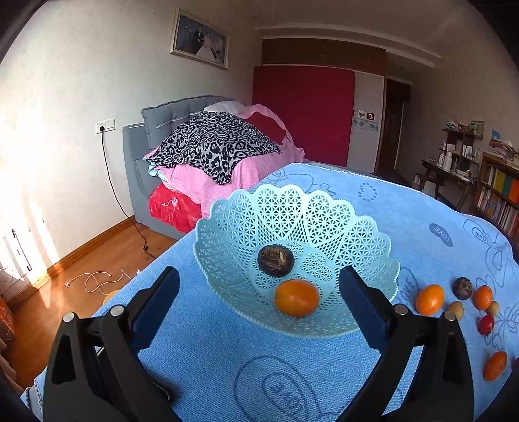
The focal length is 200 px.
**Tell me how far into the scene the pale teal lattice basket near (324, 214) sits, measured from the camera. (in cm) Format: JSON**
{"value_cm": 27.2}

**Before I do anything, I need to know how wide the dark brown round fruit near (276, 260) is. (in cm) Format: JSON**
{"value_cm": 4.0}

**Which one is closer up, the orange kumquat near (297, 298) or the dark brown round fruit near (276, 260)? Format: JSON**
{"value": "orange kumquat"}

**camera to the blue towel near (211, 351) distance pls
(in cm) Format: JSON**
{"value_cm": 13.2}

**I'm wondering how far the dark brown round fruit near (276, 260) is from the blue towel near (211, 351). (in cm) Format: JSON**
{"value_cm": 11.0}

